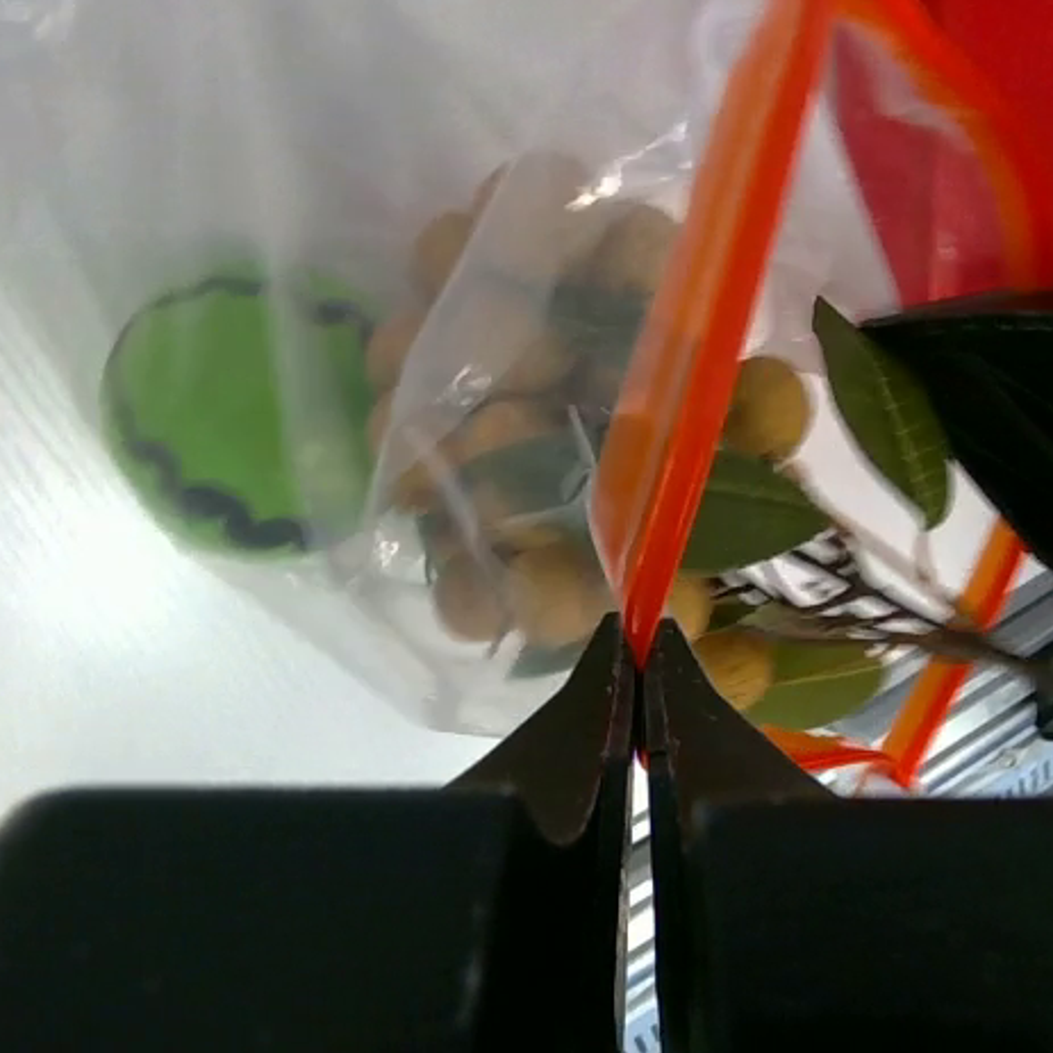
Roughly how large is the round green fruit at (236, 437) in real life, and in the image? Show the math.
Actual span ≈ 9.3 cm
Opposite edges: (234, 551), (239, 267)
Span in pixels = √((239 - 234)² + (551 - 267)²) = 284 px
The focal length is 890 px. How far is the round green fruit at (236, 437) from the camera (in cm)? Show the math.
Distance = focal length · actual span / span in pixels = 890 · 9.3 / 284 = 29.1 cm
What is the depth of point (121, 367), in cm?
27.0
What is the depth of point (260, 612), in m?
0.318
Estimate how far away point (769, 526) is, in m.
0.188
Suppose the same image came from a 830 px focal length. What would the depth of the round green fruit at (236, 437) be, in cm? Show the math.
Distance = focal length · actual span / span in pixels = 830 · 9.3 / 284 = 27.2 cm
